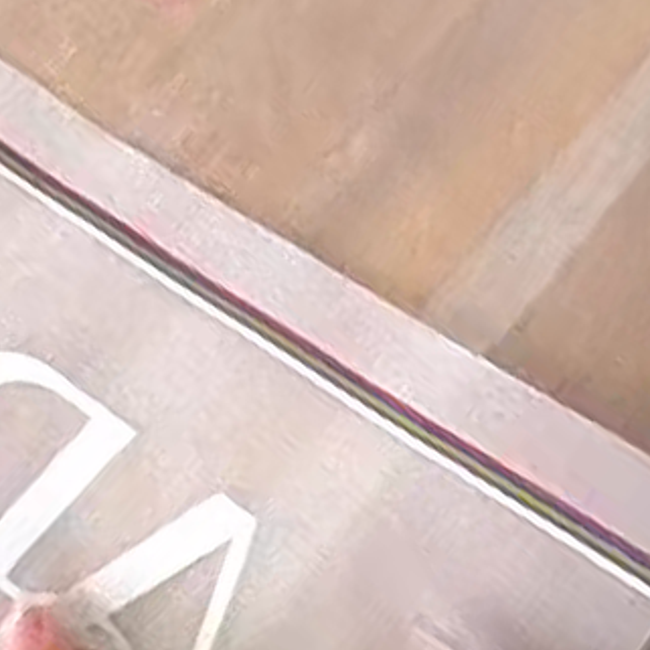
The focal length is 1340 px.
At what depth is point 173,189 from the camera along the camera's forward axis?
0.303 metres

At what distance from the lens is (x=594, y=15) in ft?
1.054

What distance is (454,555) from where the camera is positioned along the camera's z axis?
250mm

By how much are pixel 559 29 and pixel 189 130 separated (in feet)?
0.304

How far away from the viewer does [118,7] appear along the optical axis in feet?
1.085

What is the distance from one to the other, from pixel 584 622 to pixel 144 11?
18.3 centimetres

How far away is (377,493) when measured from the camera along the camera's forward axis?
25.9 centimetres

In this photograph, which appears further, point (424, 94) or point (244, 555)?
point (424, 94)

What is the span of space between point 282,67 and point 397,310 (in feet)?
0.244

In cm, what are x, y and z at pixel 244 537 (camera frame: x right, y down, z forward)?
(-1.6, 4.1, 26.1)

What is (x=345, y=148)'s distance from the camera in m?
0.304

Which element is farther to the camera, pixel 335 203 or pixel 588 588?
pixel 335 203

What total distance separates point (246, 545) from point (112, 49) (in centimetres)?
13.2

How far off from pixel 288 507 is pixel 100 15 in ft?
0.460

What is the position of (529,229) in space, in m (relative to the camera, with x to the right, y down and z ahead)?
(0.045, -0.021, 0.291)

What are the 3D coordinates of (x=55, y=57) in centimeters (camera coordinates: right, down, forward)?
(-6.5, -6.5, 32.4)

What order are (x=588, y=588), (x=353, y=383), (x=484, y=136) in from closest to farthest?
(x=588, y=588) → (x=353, y=383) → (x=484, y=136)

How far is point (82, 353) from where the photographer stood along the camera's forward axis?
284 mm

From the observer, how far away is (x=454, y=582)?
0.812ft

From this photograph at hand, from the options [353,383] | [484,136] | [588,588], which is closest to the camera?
[588,588]

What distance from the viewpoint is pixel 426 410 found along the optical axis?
0.265 metres

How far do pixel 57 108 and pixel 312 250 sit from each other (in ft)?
0.247
